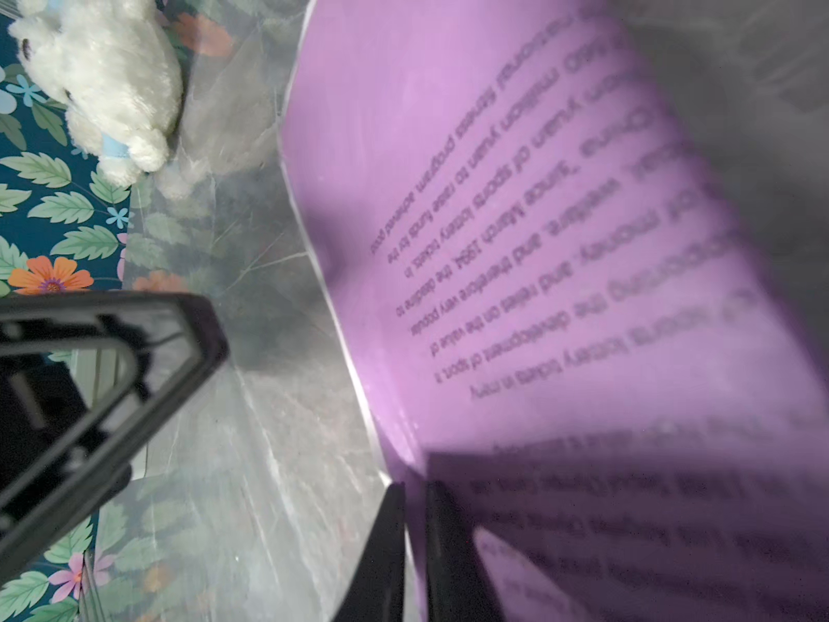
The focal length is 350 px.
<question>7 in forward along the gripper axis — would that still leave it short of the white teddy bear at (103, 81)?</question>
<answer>yes</answer>
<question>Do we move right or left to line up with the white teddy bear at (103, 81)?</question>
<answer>left</answer>
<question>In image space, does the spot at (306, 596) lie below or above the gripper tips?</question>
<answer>below</answer>
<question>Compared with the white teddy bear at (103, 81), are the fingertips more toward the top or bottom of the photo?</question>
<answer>bottom</answer>
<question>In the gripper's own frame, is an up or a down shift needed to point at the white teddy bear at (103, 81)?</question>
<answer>up</answer>
